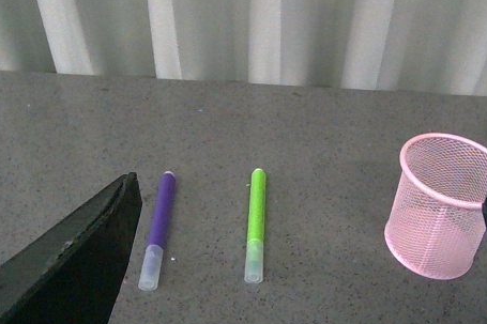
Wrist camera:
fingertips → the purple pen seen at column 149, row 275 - 0.305 metres
